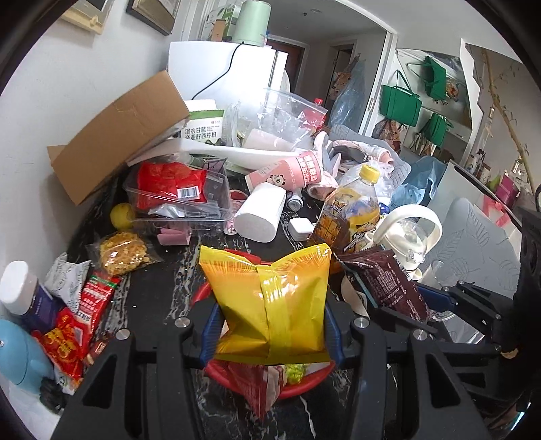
(1) How is the paper roll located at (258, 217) positioned relative to the camera? Give its x, y, z in cm, where the axes are x right, y down, z forward.
Solution: [-2.0, -2.0, 36.4]
